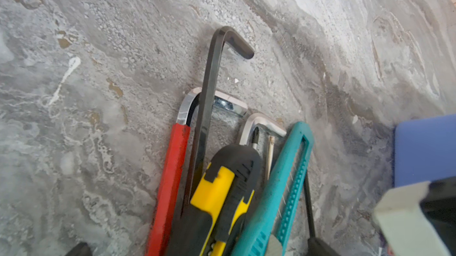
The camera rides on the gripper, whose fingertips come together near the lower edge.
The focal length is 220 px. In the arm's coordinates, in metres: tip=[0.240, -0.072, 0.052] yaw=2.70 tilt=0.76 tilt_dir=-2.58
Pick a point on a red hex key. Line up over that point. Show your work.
Red hex key: at (170, 190)
Spot straight below the gripper: (180, 240)
Offset right in the picture ≈ 0.001 m
Offset up in the picture ≈ 0.021 m
Picture right, in the arm's axes = (cos(yaw), sin(yaw)) = (cos(2.70), sin(2.70)) = (-0.904, 0.427)
Picture up, in the arm's axes = (-sin(yaw), cos(yaw)) = (-0.427, -0.904)
Move = offset right · picture right + offset up · picture up = 0.001 · (-0.904, 0.427) + 0.021 · (-0.427, -0.904) = (-0.010, -0.019) m
Target = tip + move = (0.240, -0.072) + (-0.010, -0.019) = (0.230, -0.091) m
Length of the move = √((-0.010)² + (-0.019)²) = 0.021 m
Lined up to begin with (within 0.02 m)? 0.021 ≥ 0.02, so no
